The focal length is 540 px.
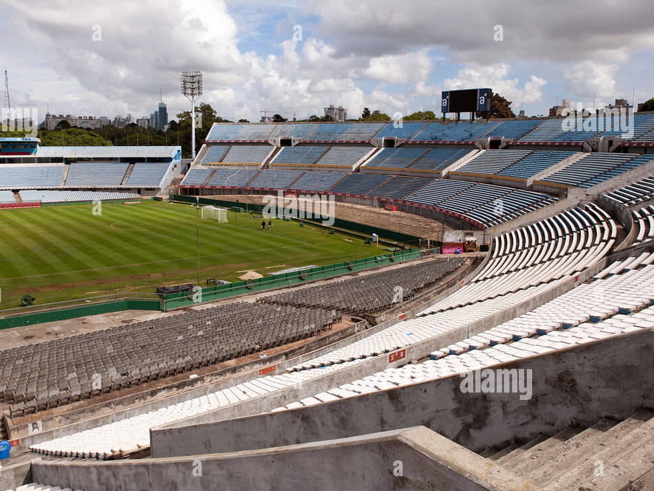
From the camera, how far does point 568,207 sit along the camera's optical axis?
153 ft

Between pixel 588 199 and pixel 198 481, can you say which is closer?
pixel 198 481

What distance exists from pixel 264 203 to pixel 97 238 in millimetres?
28617

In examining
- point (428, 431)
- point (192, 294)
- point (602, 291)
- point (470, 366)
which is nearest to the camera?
point (428, 431)

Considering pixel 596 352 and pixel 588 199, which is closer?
pixel 596 352

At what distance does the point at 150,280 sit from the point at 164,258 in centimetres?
654

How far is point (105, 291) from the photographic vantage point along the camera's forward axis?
111 ft

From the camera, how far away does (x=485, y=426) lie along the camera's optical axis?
785 centimetres

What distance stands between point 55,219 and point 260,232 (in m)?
25.4

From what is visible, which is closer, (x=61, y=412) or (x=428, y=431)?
(x=428, y=431)

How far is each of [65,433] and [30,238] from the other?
129 ft

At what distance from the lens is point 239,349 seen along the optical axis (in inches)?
903

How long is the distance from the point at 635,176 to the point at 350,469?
48552 mm

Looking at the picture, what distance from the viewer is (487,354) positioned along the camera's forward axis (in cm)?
1123

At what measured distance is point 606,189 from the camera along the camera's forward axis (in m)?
46.4

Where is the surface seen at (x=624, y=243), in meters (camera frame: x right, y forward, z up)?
(15.13, 28.44, 0.11)

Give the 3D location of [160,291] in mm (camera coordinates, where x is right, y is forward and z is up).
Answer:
(-9532, 30490, -2637)

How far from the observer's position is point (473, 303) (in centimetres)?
2414

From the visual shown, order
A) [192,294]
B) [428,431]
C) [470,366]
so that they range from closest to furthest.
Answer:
[428,431] < [470,366] < [192,294]

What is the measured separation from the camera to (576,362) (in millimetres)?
7799

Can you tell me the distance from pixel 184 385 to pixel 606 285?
15110 mm

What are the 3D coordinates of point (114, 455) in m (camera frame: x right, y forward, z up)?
(-4.74, 11.86, -4.66)

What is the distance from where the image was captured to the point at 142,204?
77177 mm
